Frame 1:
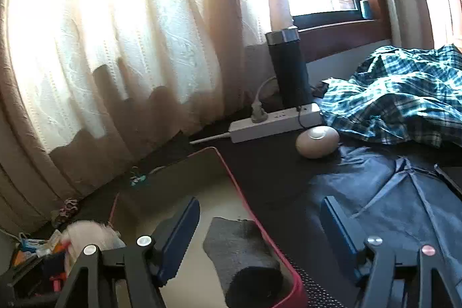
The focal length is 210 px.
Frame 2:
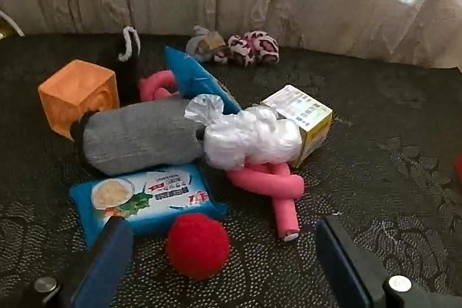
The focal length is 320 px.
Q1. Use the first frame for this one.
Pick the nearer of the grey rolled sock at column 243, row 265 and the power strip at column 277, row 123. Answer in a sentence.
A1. It looks like the grey rolled sock is nearer.

